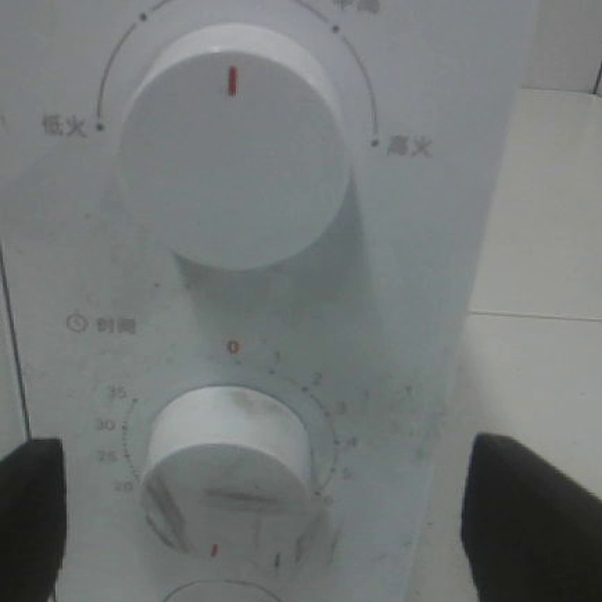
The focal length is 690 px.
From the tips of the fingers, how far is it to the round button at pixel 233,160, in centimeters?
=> 5.6 centimeters.
